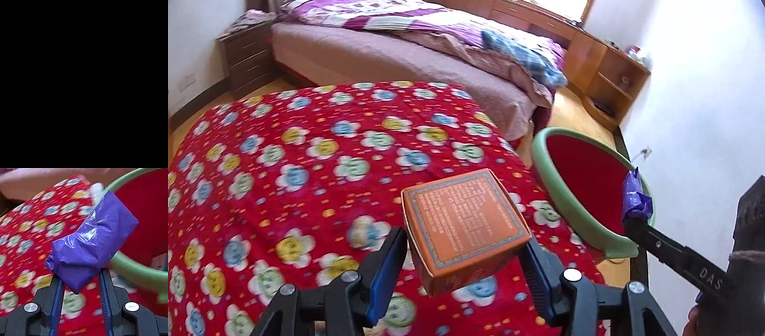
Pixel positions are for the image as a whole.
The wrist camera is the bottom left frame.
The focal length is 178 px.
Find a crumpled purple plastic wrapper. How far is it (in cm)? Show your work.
Location: (93, 244)
Opposite edges: (78, 228), (109, 261)
Size in the image = √((109 − 78)² + (261 − 228)²) = 45 px
Real size ≈ 3.0 cm
Distance = focal length × real size / size in the image = 178 × 3.0 / 45 = 11.9 cm
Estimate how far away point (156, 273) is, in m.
0.155
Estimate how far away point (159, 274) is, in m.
0.153
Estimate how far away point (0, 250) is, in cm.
37.9
